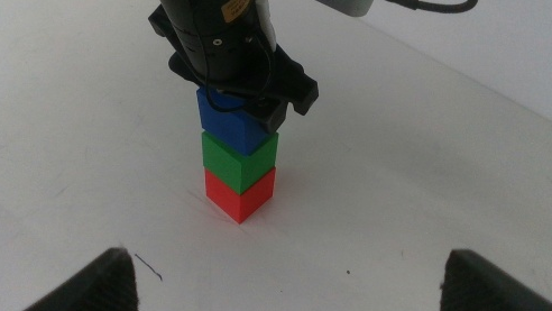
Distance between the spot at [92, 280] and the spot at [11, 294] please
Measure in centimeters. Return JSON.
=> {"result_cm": 42.5}
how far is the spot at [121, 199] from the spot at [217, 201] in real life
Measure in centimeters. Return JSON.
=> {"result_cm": 9.8}
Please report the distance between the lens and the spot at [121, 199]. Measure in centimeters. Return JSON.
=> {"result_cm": 52.1}
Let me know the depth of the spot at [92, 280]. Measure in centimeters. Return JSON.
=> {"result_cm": 9.5}
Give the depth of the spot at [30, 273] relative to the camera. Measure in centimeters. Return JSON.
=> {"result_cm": 46.7}
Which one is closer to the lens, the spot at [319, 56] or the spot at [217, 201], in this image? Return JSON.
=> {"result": "spot at [217, 201]"}
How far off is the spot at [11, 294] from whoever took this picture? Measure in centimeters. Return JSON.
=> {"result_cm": 45.4}
